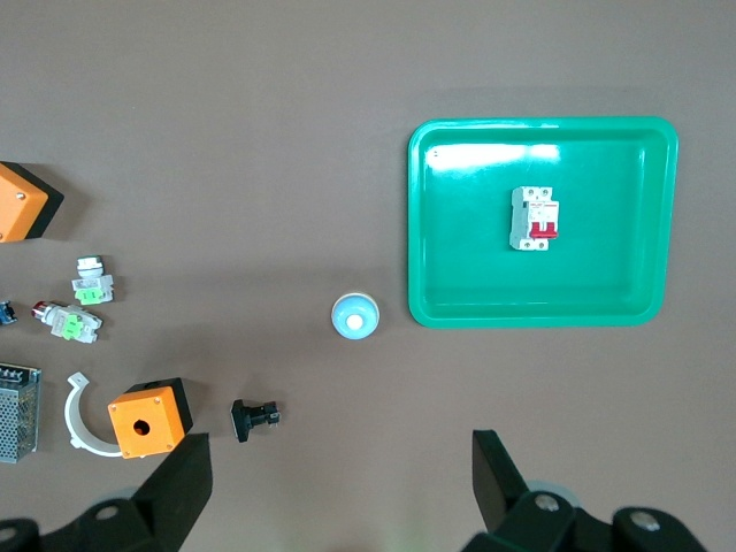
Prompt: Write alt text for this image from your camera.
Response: Assorted electrical parts lie on a grey surface beside a shallow tray, with dark gripper fingers at the bottom edge.

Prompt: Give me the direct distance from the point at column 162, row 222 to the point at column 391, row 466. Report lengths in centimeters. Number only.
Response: 47.2

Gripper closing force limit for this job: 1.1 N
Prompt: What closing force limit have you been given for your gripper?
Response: My gripper's closing force limit is 1.1 N.

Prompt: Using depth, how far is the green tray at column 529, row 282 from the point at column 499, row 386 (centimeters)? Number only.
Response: 15.5

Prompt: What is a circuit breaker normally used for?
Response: It cuts off the electric current when there is an overload or short circuit.

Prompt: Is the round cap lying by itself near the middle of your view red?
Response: No, it's light blue.

